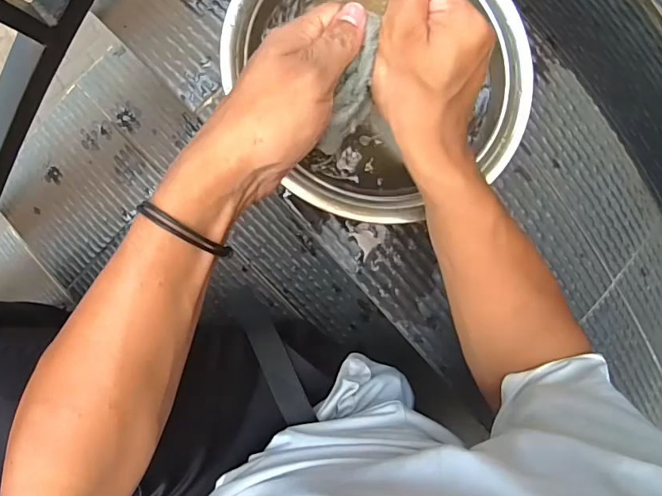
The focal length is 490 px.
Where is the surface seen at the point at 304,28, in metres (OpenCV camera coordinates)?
(-0.011, -0.118, 0.245)

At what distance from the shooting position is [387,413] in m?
0.377

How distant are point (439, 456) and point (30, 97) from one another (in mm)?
435

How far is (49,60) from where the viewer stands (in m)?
0.345

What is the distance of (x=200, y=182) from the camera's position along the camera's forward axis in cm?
22.9

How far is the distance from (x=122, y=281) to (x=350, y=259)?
0.770 ft

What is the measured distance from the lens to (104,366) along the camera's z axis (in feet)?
0.697

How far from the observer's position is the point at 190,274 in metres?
0.240

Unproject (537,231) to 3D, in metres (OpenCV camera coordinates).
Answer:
(0.197, -0.014, 0.436)

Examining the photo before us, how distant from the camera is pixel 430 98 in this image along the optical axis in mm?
258

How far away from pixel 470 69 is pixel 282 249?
37.3 centimetres

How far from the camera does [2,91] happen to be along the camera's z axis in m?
0.352

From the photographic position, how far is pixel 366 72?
26.2 cm

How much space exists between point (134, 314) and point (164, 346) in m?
0.026

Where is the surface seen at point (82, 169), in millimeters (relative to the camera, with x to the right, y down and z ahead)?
(-303, -96, 541)

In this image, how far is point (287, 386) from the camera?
39.5 centimetres

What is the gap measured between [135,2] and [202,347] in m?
0.316
